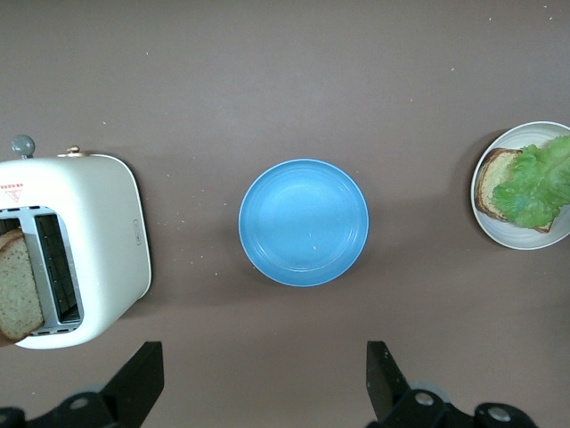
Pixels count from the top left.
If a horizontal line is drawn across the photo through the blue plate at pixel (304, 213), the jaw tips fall below it.
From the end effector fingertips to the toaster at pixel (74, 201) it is 31.9 cm.
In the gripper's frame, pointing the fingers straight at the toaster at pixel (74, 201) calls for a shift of 22.5 cm left and 6.2 cm up.
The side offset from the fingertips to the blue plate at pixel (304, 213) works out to 3.5 cm right.
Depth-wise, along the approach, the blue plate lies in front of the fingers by 37.9 cm.
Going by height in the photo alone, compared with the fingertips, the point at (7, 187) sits higher.
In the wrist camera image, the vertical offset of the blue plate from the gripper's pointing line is 3.6 cm up.
